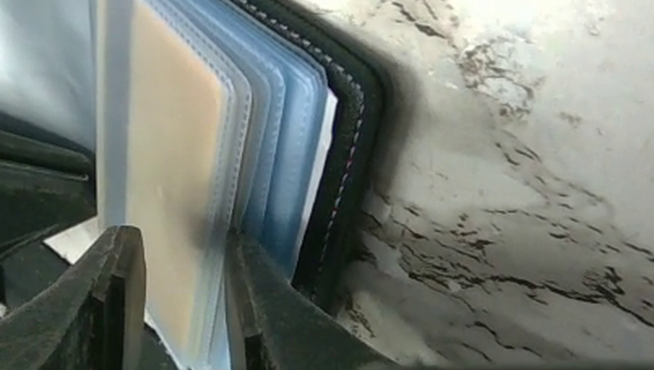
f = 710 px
Looking at this photo, what's the depth of point <375, 330>?
A. 11in
B. 6in
Answer: B
what is distance of point <453, 107> to the camera
A. 2in
B. 3in
C. 1in
D. 4in
Answer: D
Tell me how far into the scene point <632, 294> sits, measured from the camera.
A. 4in
B. 2in
Answer: A
